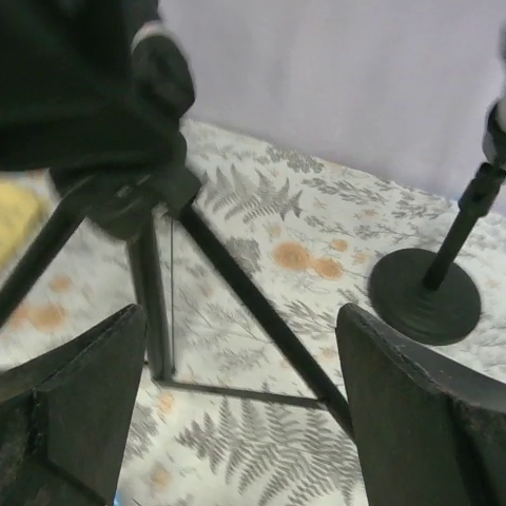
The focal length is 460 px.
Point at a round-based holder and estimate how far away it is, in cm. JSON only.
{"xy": [432, 315], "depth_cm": 43.5}
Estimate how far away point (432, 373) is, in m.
0.09
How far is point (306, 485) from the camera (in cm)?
34.5
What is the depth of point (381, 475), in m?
0.10
